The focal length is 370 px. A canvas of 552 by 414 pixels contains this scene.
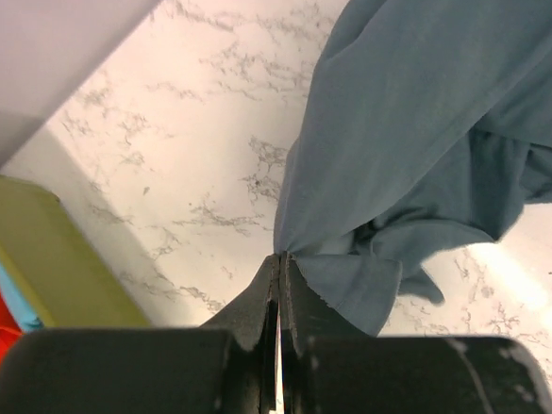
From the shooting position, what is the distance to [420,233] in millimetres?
370

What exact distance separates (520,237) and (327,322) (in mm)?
406

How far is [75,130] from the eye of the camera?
49.8 centimetres

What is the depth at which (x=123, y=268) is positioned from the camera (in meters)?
0.474

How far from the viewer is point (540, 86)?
0.351 metres

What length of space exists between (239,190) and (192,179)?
61 mm

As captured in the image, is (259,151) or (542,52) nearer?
(542,52)

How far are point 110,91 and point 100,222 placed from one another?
172 millimetres

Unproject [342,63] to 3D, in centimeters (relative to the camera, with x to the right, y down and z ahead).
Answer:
(4.1, -8.9, 22.9)

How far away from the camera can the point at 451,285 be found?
0.405 meters

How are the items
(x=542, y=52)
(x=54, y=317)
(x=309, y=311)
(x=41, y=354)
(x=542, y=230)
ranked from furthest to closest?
(x=542, y=230) > (x=54, y=317) > (x=542, y=52) > (x=309, y=311) > (x=41, y=354)

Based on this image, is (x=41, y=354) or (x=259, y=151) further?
(x=259, y=151)

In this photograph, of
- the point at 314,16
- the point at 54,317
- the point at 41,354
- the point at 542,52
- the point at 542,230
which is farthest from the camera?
the point at 314,16

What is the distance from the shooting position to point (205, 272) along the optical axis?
1.492 feet

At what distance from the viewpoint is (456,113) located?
24.2 centimetres

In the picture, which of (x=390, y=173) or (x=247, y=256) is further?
(x=247, y=256)

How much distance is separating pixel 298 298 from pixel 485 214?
0.362m

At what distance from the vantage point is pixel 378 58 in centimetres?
23.1

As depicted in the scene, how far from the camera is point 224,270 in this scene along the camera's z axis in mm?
451

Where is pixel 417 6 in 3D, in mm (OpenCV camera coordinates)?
(88, -125, 229)

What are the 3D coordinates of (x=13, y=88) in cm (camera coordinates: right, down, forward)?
(-31.1, -14.1, 44.4)

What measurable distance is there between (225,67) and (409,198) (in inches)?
10.85

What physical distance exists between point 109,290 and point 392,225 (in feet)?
1.055
